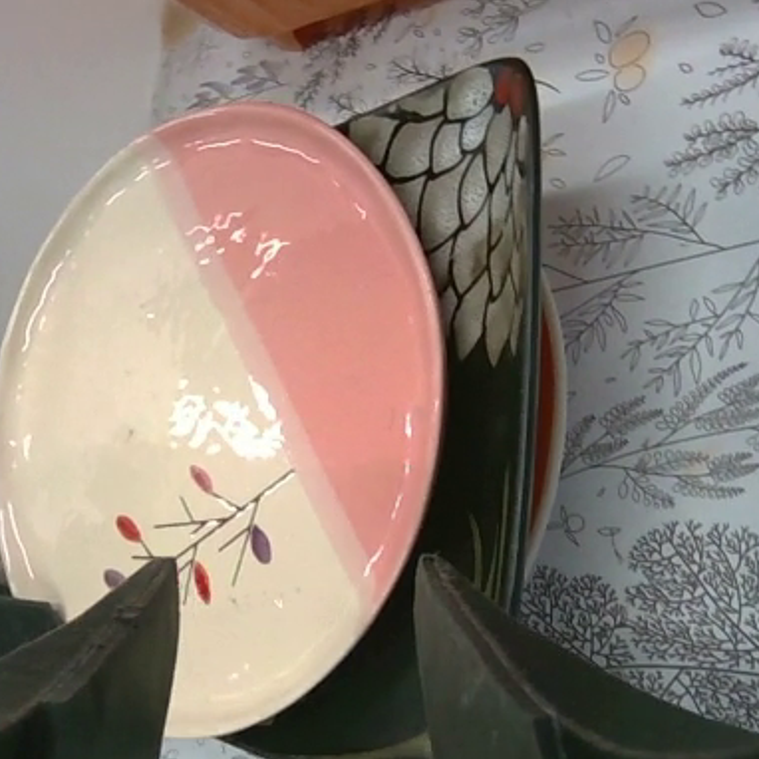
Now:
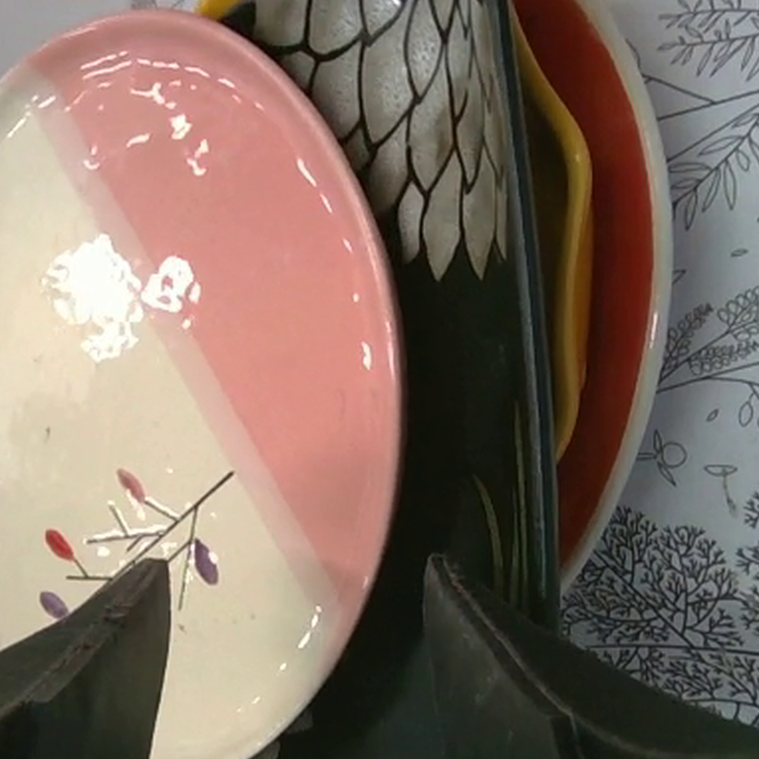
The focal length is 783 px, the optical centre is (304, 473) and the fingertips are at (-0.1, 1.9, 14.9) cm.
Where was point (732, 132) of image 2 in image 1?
[599, 301]
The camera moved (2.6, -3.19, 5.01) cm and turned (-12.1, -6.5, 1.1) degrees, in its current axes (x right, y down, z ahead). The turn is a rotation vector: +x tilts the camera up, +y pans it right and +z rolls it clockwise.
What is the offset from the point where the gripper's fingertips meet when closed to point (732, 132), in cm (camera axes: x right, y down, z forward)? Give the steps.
Match in image 1: (599, 301)
Lens distortion: small
Without the rotation = (599, 301) rotated by (12.1, 6.5, -1.1) degrees = (728, 94)
Disparity in y = 94 - 132 = -38 px
Pixels from centre = 94 - 473 = -379 px
Depth = (focal length * move down - pixels from centre * move ahead) / disparity = (783 * (-3.19) - (-379) * 5.01) / (-38) = (-2497.77 - (-1898.79)) / (-38) = -598.98 / (-38) = 15.8 cm
Right of the camera: about 8.8 cm
Down from the camera: about -7.0 cm
From the fingertips = (right, down, depth) - fingertips = (8.8, -7.0, 15.8) - (-0.1, 1.9, 14.9) = (8.9, -8.9, 0.9) cm
Would the fingertips close on that exact spot? no
